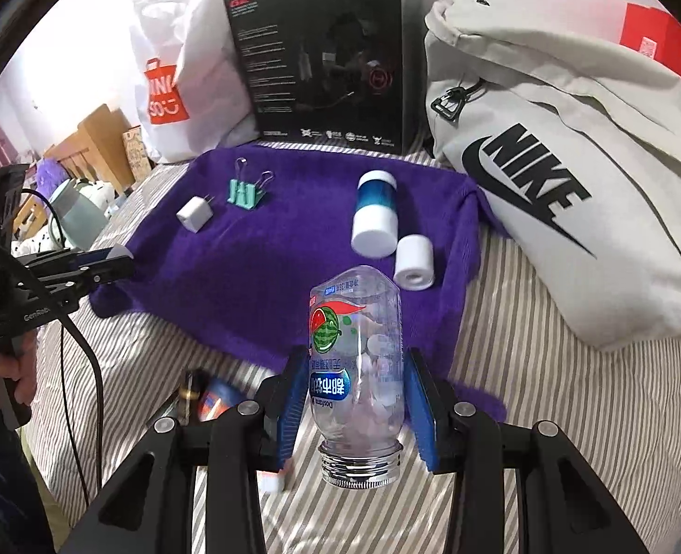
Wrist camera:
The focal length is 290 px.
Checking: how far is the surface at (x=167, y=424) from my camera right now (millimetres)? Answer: Depth: 64 mm.
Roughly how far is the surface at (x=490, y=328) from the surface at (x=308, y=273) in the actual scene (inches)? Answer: Somewhere around 6.0 in.
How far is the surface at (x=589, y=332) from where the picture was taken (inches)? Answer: It's about 6.1 in away.
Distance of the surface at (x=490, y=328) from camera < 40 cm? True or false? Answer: true
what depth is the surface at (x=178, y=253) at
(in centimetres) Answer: I'd estimate 27.5 cm.
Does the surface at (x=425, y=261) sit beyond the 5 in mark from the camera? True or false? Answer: true
